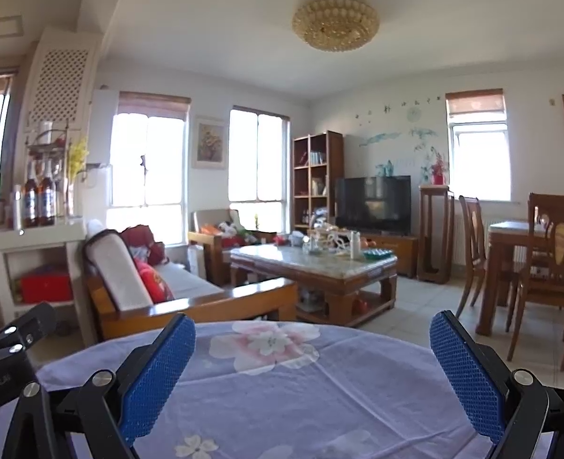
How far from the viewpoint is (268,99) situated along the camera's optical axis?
4.269 m

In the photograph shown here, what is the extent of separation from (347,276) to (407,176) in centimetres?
204.3

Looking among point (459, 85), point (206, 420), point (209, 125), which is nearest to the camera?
point (206, 420)

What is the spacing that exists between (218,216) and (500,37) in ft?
12.958

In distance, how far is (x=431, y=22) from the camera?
194.5 cm

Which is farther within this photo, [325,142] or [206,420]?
[325,142]

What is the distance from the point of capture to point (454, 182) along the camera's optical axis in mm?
3077

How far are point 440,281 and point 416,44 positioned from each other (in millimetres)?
2622

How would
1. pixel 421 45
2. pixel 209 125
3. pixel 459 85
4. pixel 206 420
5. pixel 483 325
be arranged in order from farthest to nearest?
1. pixel 209 125
2. pixel 459 85
3. pixel 421 45
4. pixel 483 325
5. pixel 206 420

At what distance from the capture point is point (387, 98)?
366.7 centimetres

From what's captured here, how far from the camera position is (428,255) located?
3.092m

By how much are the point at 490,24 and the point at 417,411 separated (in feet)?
10.091

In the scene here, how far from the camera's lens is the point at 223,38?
101.27 inches

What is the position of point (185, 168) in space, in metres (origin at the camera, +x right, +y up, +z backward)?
(-1.236, 0.770, -3.513)

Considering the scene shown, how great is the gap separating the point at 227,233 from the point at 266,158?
1.530 meters

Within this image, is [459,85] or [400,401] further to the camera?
[459,85]

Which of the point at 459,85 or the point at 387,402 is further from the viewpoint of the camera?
the point at 459,85

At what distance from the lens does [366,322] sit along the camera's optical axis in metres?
2.052

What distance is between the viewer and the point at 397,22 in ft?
6.828

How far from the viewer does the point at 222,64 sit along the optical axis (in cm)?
320.6

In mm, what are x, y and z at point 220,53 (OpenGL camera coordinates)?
(-765, 2042, -2915)

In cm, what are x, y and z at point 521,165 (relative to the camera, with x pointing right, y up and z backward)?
(266.8, 75.2, -241.0)

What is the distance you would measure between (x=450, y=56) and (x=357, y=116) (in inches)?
69.69
